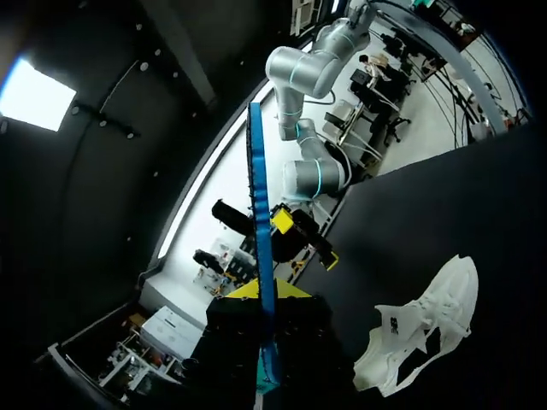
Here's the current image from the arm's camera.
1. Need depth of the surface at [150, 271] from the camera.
Maybe 10.2 feet.
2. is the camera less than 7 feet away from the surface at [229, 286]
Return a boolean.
false
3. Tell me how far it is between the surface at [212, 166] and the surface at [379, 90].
My estimate is 13.2 feet.
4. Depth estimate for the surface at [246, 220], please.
I'd estimate 8.0 feet.
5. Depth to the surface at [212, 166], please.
That's 10.9 feet.
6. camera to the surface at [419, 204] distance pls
The surface at [419, 204] sits about 1.2 feet away.
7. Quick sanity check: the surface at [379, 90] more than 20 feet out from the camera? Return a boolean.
false
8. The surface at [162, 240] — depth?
Maybe 9.7 feet.
